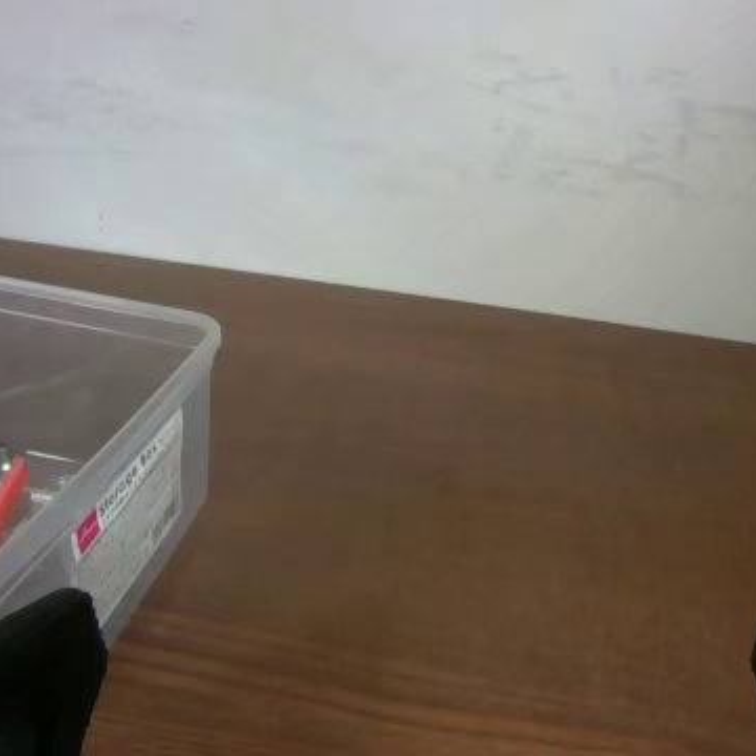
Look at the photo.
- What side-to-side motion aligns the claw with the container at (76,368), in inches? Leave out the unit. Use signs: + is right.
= -7.0
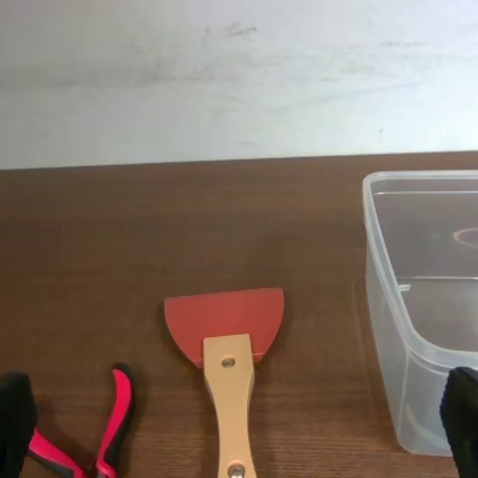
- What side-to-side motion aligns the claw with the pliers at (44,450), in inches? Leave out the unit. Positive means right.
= -4.6
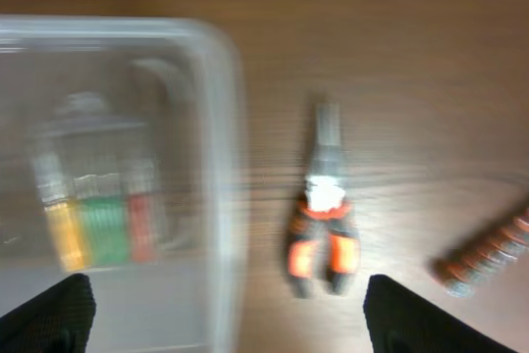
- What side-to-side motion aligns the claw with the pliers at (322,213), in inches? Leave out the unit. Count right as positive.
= 2.8
